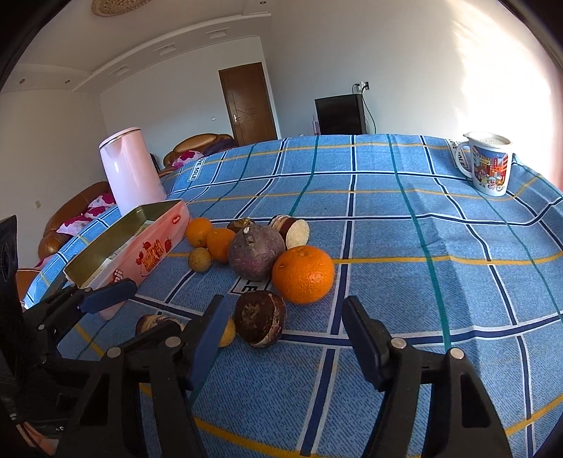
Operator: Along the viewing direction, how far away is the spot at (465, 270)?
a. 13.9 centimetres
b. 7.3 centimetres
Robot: a
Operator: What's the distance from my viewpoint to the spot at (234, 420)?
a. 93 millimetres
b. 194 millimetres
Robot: a
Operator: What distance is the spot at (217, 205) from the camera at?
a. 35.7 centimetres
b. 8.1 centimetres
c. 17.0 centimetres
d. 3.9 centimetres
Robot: a
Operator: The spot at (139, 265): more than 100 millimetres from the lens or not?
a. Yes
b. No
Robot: a
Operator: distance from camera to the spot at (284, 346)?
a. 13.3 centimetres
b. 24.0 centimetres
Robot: a
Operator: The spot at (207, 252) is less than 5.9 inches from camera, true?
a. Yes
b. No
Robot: b
